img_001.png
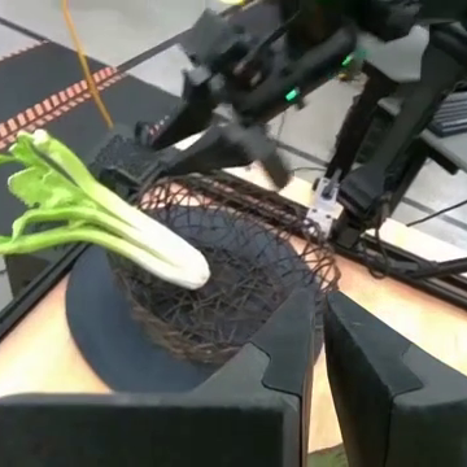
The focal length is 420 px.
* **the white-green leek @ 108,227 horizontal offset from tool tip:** left: 198 mm
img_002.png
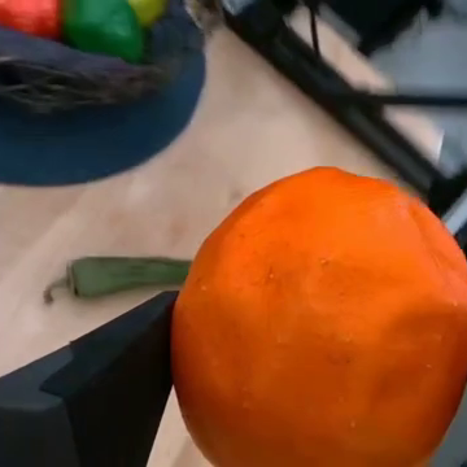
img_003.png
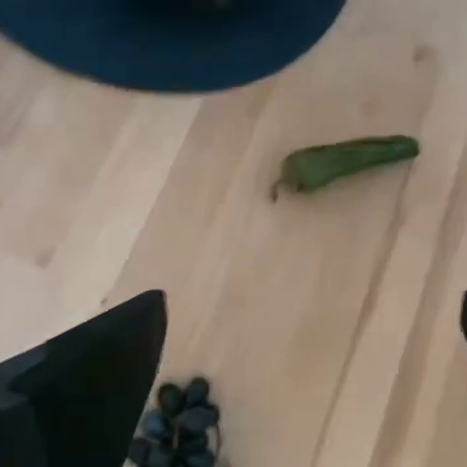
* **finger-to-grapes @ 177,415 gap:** 217 mm
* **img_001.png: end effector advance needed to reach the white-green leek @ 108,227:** 341 mm
